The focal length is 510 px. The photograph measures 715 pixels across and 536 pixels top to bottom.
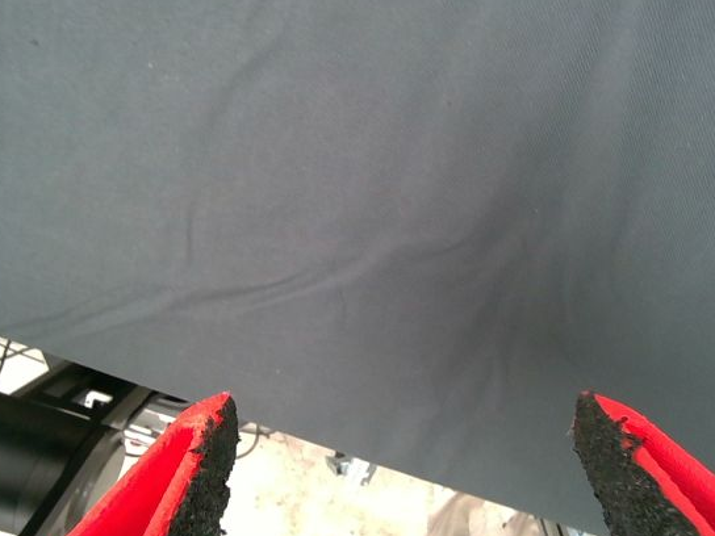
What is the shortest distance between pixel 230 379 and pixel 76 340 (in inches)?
3.16

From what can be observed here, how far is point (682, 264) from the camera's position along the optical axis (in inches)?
8.90

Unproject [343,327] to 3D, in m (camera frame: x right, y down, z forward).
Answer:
(-0.007, 0.029, 0.247)

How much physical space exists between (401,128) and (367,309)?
3.33 inches

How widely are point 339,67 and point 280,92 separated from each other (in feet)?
0.084

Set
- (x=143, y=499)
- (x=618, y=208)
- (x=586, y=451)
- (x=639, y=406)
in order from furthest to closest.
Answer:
(x=639, y=406)
(x=618, y=208)
(x=586, y=451)
(x=143, y=499)

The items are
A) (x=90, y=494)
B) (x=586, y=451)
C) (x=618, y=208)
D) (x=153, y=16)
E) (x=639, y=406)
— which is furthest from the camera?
(x=90, y=494)

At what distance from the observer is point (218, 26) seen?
0.651ft

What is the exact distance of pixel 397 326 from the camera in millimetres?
245

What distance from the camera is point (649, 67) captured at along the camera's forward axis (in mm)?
197

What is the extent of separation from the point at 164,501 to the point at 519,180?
0.188 m

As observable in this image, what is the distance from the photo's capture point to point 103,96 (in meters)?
0.210

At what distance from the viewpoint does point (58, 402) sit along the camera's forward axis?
1.940ft

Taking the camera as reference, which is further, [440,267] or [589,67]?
[440,267]

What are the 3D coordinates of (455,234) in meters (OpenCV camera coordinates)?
(0.043, -0.015, 0.226)

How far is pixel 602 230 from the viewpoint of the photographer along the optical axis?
0.728ft

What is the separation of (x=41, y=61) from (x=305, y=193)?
0.117 metres

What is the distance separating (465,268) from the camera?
23.2 centimetres

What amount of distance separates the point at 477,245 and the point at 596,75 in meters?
0.081

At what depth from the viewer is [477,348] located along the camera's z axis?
247 millimetres

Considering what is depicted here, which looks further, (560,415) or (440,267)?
(560,415)

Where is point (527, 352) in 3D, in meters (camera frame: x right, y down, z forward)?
(0.084, 0.042, 0.247)
